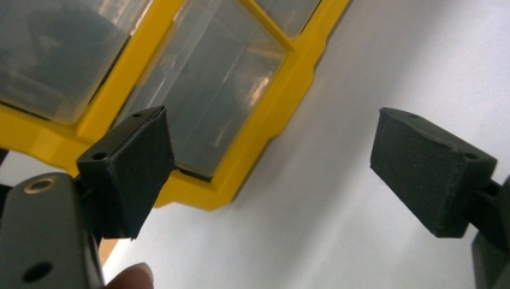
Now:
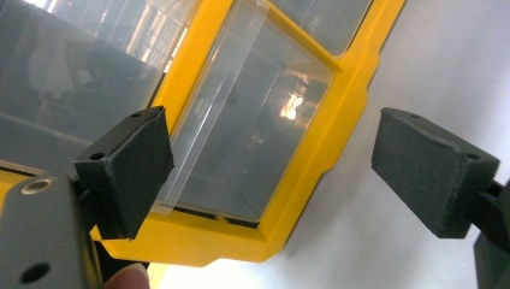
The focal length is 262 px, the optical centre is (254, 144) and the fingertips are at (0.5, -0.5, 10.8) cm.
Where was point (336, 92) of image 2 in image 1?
[287, 68]
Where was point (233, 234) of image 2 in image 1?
[187, 181]
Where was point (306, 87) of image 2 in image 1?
[261, 61]
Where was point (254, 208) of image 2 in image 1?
[208, 165]
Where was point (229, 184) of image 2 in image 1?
[183, 141]
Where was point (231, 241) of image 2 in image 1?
[184, 187]
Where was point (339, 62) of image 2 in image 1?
[293, 43]
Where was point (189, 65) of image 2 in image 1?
[154, 30]
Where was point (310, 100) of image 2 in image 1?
[265, 73]
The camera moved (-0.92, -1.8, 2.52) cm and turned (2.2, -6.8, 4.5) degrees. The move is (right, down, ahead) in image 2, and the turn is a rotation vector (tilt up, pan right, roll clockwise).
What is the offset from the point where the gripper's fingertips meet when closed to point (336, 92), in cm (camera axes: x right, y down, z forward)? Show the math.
Match in image 1: (287, 68)
Lens distortion: small
Without the rotation = (287, 68) rotated by (-2.2, 6.8, -4.5) degrees = (313, 74)
Shift in x = 313 - 336 = -23 px
Pixels from centre = 313 - 254 = 59 px
Depth = (focal length · move right - pixels from centre · move ahead) / shift = (262 · (-0.92) - 59 · 2.52) / (-23) = (-241.04 - 148.68) / (-23) = -389.72 / (-23) = 16.9 cm
Right of the camera = (x - centre x) · depth / focal length = (336 - 254) · 16.9 / 262 = 5.3 cm
Down from the camera = (y - centre y) · depth / focal length = (92 - 144) · 16.9 / 262 = -3.4 cm
From the fingertips = (right, down, depth) - fingertips = (5.3, -3.4, 16.9) - (0.5, -0.5, 10.8) = (4.8, -2.9, 6.1) cm
Between the fingers? no
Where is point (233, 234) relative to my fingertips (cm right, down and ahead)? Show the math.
Match in image 1: (187, 181)
Lens distortion: small
Without the rotation = (187, 181) rotated by (-2.2, 6.8, -4.5) degrees = (222, 194)
Shift in y = 194 - 234 = -40 px
Pixels from centre = 194 - 144 = 50 px
Depth = (focal length · move down - pixels from centre · move ahead) / shift = (262 · (-1.8) - 50 · 2.52) / (-40) = (-471.6 - 126) / (-40) = -597.6 / (-40) = 14.9 cm
Right of the camera = (x - centre x) · depth / focal length = (233 - 254) · 14.9 / 262 = -1.2 cm
Down from the camera = (y - centre y) · depth / focal length = (234 - 144) · 14.9 / 262 = 5.1 cm
From the fingertips = (right, down, depth) - fingertips = (-1.2, 5.1, 14.9) - (0.5, -0.5, 10.8) = (-1.7, 5.6, 4.1) cm
Between the fingers? no
